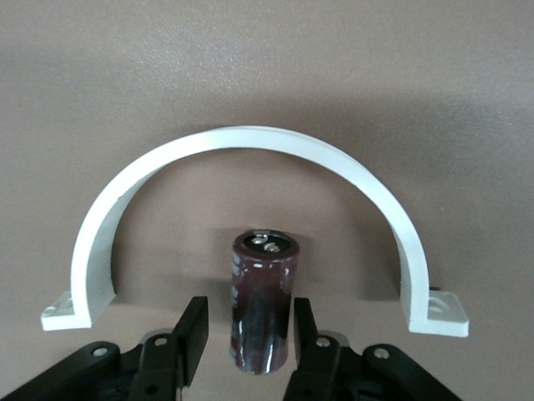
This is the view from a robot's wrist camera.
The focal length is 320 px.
**What width must the gripper clear to close on the upright dark brown electrolytic capacitor?**
1.0 inches

**how long the upright dark brown electrolytic capacitor in real life**
2.6 inches

**So how far is the white half-round clamp @ column 241, row 138 from the upright dark brown electrolytic capacitor @ column 263, row 301?**
2.7 inches

